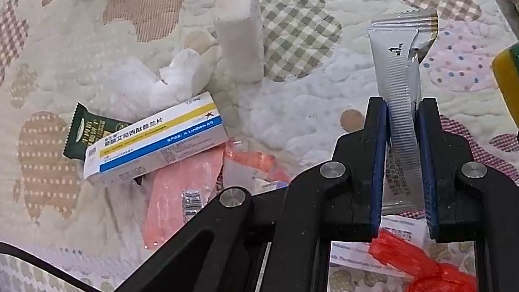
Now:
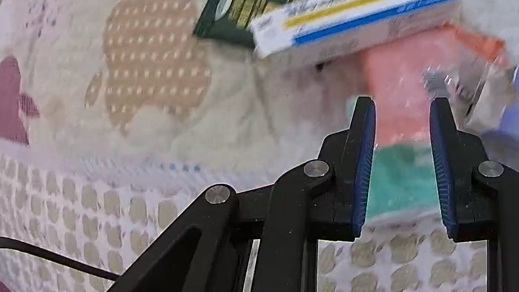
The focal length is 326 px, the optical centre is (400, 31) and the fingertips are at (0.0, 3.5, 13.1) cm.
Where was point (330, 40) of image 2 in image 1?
[121, 168]
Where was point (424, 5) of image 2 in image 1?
[188, 134]
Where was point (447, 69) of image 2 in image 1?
[206, 189]
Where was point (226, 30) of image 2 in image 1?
[81, 152]
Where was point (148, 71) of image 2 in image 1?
[45, 179]
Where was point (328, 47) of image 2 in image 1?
[123, 173]
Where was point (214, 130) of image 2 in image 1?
[86, 227]
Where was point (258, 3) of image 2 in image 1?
[99, 131]
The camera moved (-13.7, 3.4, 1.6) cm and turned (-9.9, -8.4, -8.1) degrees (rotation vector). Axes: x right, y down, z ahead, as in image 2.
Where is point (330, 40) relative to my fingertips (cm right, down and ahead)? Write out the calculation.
In image 1: (121, 168)
Lens distortion: too large to triangulate
Estimated depth ≈ 16.9 cm
Right of the camera = (x - centre x) × depth / focal length = (330 - 400) × 16.9 / 326 = -3.6 cm
Down from the camera = (y - centre y) × depth / focal length = (40 - 31) × 16.9 / 326 = 0.5 cm
From the fingertips = (right, down, depth) - fingertips = (-3.6, 0.5, 16.9) - (0.0, 3.5, 13.1) = (-3.6, -3.0, 3.8) cm
Between the fingers? no
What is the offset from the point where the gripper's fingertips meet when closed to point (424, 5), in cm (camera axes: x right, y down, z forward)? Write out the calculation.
In image 1: (188, 134)
Lens distortion: too large to triangulate
Estimated depth ≈ 19.1 cm
Right of the camera = (x - centre x) × depth / focal length = (424 - 400) × 19.1 / 326 = 1.4 cm
Down from the camera = (y - centre y) × depth / focal length = (5 - 31) × 19.1 / 326 = -1.5 cm
From the fingertips = (right, down, depth) - fingertips = (1.4, -1.5, 19.1) - (0.0, 3.5, 13.1) = (1.4, -5.0, 6.0) cm
Between the fingers? no
